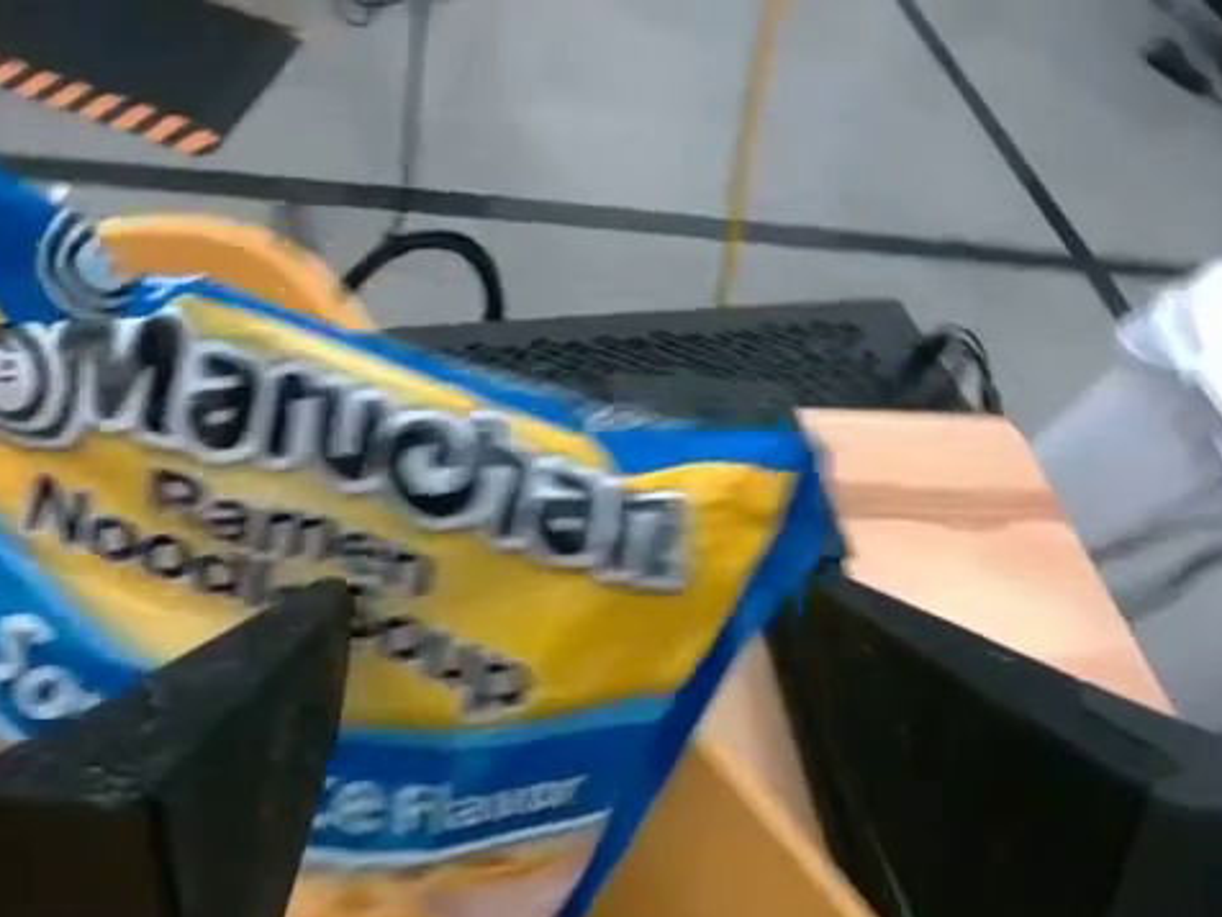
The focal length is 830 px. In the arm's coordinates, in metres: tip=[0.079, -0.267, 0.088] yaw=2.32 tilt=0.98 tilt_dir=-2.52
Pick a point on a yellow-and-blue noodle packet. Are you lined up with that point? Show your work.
Yellow-and-blue noodle packet: pixel (60, 450)
Where the gripper would land if lowered straight down: (574, 607)
Error right in the picture: about -0.066 m
Error up in the picture: about 0.012 m
Picture right, in the arm's axes = (cos(yaw), sin(yaw)) = (cos(2.32), sin(2.32)) = (-0.681, 0.732)
Picture up, in the arm's axes = (-sin(yaw), cos(yaw)) = (-0.732, -0.681)
Move = error right * picture right + error up * picture up = -0.066 * (-0.681, 0.732) + 0.012 * (-0.732, -0.681) = (0.036, -0.056) m
Target = tip + move = (0.079, -0.267) + (0.036, -0.056) = (0.115, -0.323) m
Distance to move = sqrt(0.036^2 + (-0.056)^2) = 0.067 m
Lined up (within 0.02 m)? 0.067 >= 0.02, so no
